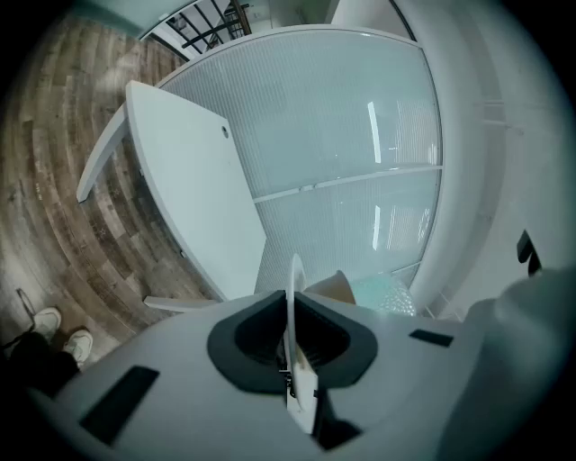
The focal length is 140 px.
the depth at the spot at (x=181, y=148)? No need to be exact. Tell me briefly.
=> Roughly 284 mm.
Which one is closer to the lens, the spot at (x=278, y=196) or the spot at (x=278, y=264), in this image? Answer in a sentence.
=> The spot at (x=278, y=196) is nearer.
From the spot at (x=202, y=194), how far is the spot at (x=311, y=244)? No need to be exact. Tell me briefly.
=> Close to 890 mm.
